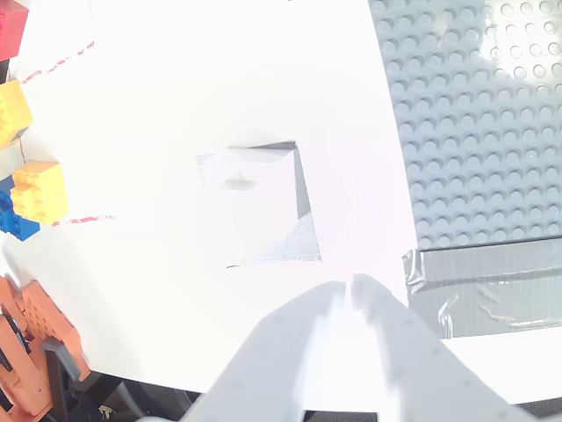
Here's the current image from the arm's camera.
depth of point [63, 208]
Report lengths in cm. Round it. -> 26 cm.
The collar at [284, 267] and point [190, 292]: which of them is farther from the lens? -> I don't see the collar anywhere in the frame.
Point [430, 325] — depth? Report lengths in cm. Round it. -> 21 cm.
